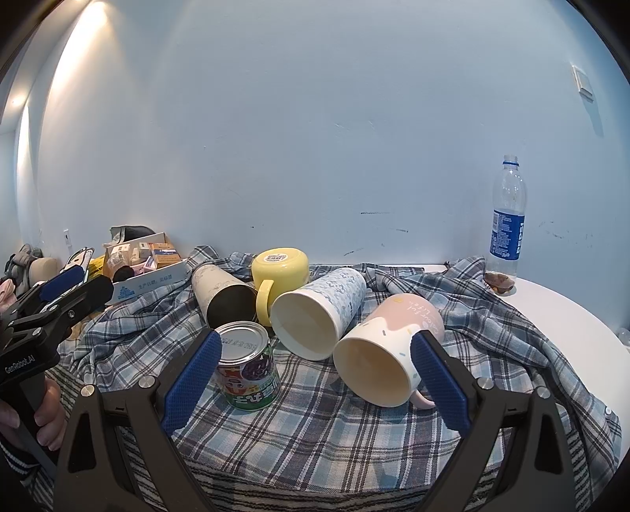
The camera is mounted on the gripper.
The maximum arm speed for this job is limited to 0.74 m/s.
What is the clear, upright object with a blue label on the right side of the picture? A plastic bottle
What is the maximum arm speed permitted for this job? 0.74 m/s
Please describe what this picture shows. Several cups and mugs and a tin can rest on a plaid cloth spread over a table, with gripper arms in the foreground and a light blue wall behind.
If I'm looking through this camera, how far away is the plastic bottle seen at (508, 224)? Around 11.9 inches.
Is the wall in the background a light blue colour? Yes, it is.
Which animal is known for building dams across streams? The beaver
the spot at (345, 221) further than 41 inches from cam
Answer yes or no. no
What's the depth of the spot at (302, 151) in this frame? 18.0 inches.
